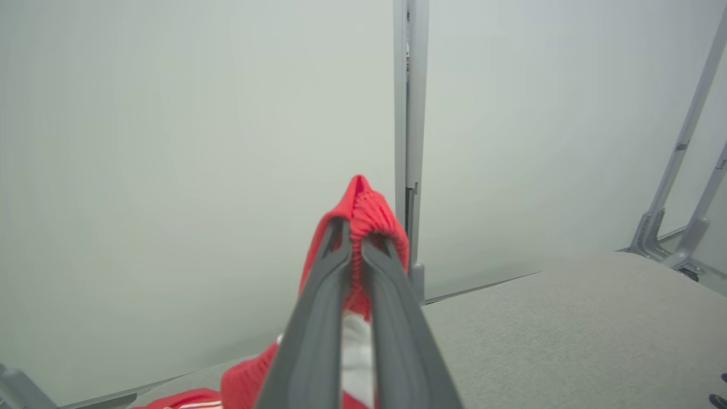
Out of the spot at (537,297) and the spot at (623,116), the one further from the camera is the spot at (623,116).
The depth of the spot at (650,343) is 42 cm.
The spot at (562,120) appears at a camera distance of 77 cm.
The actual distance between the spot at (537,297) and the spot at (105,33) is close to 89 cm.
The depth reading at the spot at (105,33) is 43 cm.
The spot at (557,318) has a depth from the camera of 48 cm.
